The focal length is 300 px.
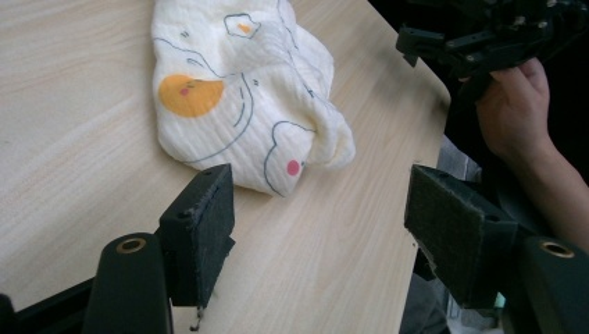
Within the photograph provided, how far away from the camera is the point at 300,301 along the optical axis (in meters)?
0.180

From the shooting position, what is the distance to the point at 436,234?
86 mm

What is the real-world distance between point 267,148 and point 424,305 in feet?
0.872

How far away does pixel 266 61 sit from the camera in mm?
178

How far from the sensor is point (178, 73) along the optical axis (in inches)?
6.82

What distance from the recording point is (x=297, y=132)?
0.574 feet

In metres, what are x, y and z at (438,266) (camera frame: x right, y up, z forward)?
(0.041, -0.028, 0.085)

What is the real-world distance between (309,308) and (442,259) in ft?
0.390

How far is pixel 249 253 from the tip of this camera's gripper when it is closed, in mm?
83

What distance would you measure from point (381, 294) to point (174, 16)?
0.755 feet

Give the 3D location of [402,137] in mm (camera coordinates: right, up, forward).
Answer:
(112, 31, 313)

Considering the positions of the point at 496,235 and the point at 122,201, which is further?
the point at 122,201

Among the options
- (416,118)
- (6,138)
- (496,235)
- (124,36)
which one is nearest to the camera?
(496,235)

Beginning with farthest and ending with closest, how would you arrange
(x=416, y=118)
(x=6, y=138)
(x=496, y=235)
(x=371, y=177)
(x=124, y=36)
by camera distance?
(x=416, y=118) → (x=371, y=177) → (x=124, y=36) → (x=6, y=138) → (x=496, y=235)

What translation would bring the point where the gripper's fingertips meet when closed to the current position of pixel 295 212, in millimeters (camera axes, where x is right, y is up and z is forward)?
(-9, -23, 90)

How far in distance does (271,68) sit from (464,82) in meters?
0.278

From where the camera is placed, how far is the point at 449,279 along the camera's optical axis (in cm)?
8.0

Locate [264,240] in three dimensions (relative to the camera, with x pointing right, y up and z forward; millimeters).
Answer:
(-18, -44, 183)

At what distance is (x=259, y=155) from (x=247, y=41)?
8.7 cm

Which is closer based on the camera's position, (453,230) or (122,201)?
(453,230)

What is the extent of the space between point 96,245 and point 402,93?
327 millimetres

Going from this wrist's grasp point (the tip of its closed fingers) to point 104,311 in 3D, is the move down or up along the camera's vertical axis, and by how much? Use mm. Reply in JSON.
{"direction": "down", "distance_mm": 16}

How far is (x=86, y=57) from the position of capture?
0.553 feet

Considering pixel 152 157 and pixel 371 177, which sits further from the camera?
pixel 371 177

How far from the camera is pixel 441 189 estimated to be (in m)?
0.084

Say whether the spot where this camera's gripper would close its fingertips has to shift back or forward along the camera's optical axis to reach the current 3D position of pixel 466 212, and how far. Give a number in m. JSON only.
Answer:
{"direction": "back", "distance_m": 0.040}

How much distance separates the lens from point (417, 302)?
0.316 m
